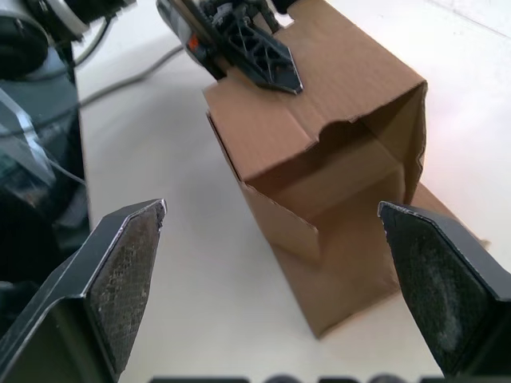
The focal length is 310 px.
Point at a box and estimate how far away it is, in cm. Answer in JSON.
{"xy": [325, 199], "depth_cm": 21.3}
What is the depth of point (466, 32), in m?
0.280
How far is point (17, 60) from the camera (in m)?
0.269
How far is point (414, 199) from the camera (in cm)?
19.9
